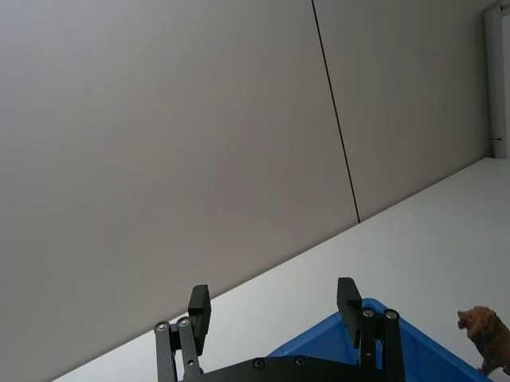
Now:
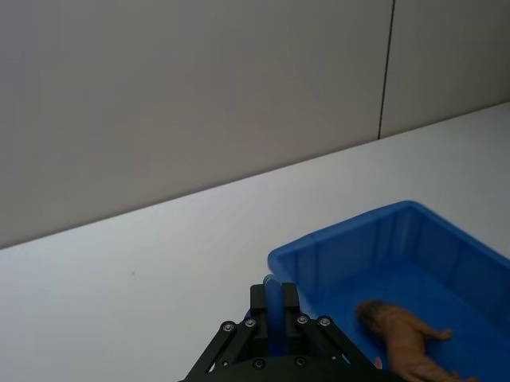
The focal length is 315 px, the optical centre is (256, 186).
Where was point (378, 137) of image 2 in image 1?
[358, 220]
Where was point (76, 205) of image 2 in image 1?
[92, 340]
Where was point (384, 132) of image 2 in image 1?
[363, 214]
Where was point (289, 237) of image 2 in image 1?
[277, 343]
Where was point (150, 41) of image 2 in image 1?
[138, 195]
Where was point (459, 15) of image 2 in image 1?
[399, 108]
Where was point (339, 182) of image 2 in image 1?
[323, 276]
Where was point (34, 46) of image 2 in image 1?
[51, 220]
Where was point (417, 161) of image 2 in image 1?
[395, 241]
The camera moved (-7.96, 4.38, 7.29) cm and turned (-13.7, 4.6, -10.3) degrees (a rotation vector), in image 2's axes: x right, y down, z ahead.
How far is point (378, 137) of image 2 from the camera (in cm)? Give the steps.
Match in image 1: (358, 220)
Lens distortion: small
Without the rotation = (358, 220) rotated by (13.7, -4.6, 10.3) degrees = (330, 160)
Parallax in x = 330 - 378 = -48 px
Pixels from centre = 330 - 256 = 74 px
Depth = (focal length * move right - pixels from centre * move ahead) / parallax = (315 * (-7.96) - 74 * 7.29) / (-48) = (-2507.4 - 539.46) / (-48) = -3046.86 / (-48) = 63.5 cm
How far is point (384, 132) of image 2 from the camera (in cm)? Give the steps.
Match in image 1: (363, 214)
Lens distortion: small
Without the rotation = (363, 214) rotated by (13.7, -4.6, 10.3) degrees = (336, 155)
Parallax in x = 336 - 384 = -48 px
Pixels from centre = 336 - 256 = 80 px
Depth = (focal length * move right - pixels from centre * move ahead) / parallax = (315 * (-7.96) - 80 * 7.29) / (-48) = (-2507.4 - 583.2) / (-48) = -3090.6 / (-48) = 64.4 cm
